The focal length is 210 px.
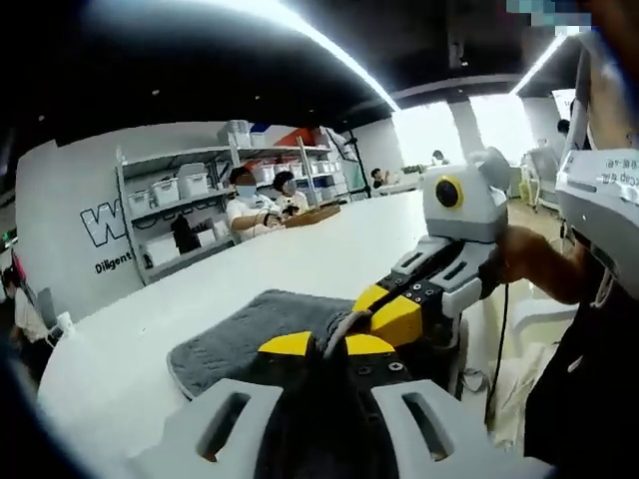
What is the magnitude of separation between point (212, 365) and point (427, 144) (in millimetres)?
6249

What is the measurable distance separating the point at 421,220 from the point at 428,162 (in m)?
5.429

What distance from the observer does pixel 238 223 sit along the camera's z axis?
1.511 m

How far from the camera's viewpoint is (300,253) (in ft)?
2.240

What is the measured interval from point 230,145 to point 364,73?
2.246m

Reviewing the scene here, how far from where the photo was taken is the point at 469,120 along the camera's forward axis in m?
4.098

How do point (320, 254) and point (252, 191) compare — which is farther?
point (252, 191)

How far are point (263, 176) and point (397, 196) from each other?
2.049 meters

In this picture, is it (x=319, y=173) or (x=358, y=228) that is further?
(x=319, y=173)

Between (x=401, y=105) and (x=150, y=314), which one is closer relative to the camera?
(x=150, y=314)

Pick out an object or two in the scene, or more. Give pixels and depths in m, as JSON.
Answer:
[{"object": "dark grey fluffy towel", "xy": [250, 334], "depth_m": 0.265}]

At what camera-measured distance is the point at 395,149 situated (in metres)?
5.389

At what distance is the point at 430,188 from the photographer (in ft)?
0.557

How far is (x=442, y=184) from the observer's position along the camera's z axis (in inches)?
5.93

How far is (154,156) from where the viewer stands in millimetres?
1543

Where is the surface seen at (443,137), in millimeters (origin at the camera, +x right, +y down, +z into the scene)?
(3309, -2805, 4622)

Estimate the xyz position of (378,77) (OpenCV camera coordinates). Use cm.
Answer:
(114.7, -333.6, 329.8)

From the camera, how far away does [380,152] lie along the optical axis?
562.8 cm
